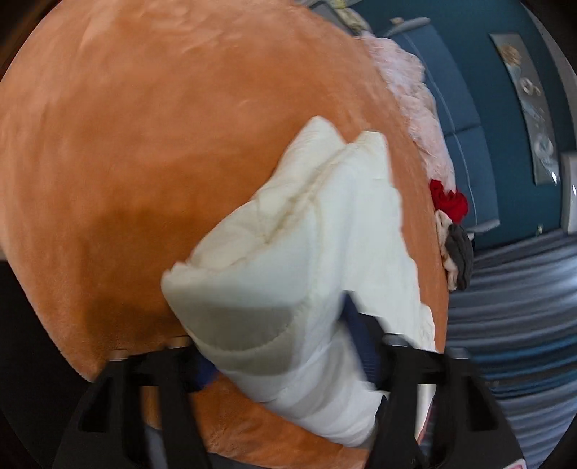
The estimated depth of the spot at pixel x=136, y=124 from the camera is 9.8cm.
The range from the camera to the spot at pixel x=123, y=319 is 8.5cm.
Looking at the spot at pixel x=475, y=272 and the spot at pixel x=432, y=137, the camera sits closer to the spot at pixel x=432, y=137.
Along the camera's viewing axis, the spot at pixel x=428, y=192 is 109.5cm out.
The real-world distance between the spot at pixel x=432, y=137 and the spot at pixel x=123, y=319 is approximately 158.6cm.
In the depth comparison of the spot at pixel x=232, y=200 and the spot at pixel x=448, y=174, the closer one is the spot at pixel x=232, y=200.
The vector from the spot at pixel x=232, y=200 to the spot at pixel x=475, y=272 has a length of 252.1cm.
